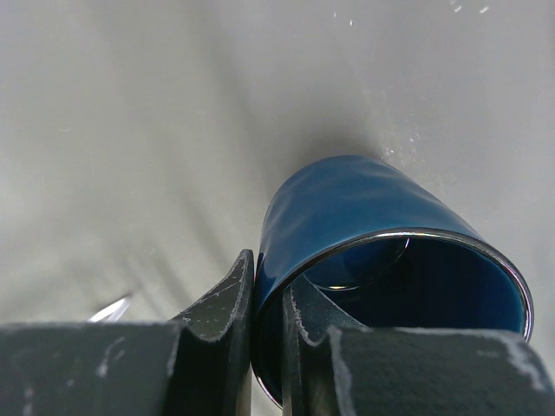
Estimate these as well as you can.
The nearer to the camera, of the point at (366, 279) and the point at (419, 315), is the point at (419, 315).
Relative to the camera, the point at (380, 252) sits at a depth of 17.9cm.
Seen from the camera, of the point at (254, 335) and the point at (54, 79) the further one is the point at (54, 79).
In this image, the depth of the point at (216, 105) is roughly 17.6cm.
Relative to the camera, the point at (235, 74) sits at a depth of 17.0cm.
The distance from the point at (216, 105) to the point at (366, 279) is 12.1cm.
